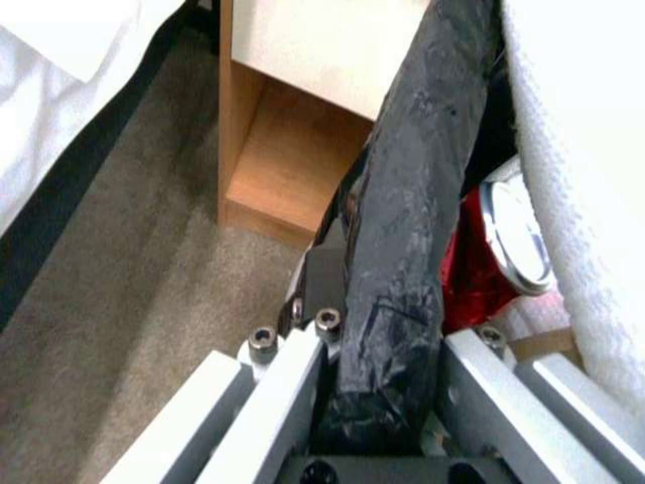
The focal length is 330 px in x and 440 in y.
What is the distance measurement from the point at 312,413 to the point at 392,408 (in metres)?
0.020

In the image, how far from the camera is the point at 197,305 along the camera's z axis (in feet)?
1.819

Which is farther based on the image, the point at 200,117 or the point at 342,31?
the point at 200,117

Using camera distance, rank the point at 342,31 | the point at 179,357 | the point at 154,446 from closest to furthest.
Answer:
1. the point at 154,446
2. the point at 342,31
3. the point at 179,357

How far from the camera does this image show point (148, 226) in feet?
1.916

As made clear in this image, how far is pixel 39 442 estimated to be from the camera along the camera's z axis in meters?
0.441

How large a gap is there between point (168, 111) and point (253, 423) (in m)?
0.727

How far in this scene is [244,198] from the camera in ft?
1.918

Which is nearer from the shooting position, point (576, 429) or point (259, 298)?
point (576, 429)

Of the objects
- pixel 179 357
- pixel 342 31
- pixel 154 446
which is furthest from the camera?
pixel 179 357

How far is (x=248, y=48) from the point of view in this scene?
1.271ft

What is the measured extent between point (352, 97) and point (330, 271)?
0.322m

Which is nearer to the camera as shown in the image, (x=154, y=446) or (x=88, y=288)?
(x=154, y=446)

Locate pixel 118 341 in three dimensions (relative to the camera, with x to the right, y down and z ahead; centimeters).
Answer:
(-31.5, 11.6, 50.6)

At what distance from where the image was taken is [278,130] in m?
0.657

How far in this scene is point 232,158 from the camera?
549mm

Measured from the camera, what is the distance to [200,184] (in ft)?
2.096

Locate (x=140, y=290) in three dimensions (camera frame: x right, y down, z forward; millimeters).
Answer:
(-300, 61, 541)

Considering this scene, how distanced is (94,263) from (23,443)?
205 millimetres

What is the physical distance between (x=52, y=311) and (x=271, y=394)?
588 millimetres

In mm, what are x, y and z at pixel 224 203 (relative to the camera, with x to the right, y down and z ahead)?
(-172, -51, 582)

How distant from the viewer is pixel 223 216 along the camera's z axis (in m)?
0.603
